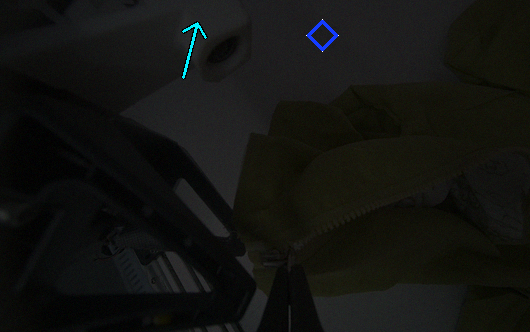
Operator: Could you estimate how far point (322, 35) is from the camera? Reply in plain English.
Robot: The distance between the lens and point (322, 35) is 41.9 centimetres.
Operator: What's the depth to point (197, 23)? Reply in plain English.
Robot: Point (197, 23) is at a depth of 8.2 centimetres.
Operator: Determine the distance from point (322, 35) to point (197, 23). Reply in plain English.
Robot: Point (322, 35) and point (197, 23) sit about 42.8 centimetres from each other.
